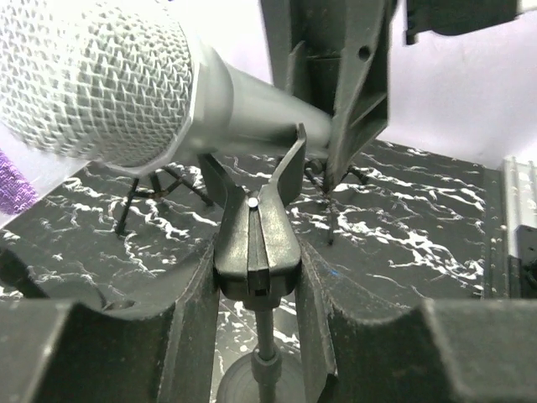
Quick check: fingertips to the glittery microphone at pixel <18, 193>, along the approach axis, how far (inches)? 5 inches
Is the gripper currently to the right of the glittery microphone at pixel <18, 193>, so that it must move left? Answer yes or no. Yes
Estimate the distance between the fingertips and the silver-grey mic. [inches] 4 inches
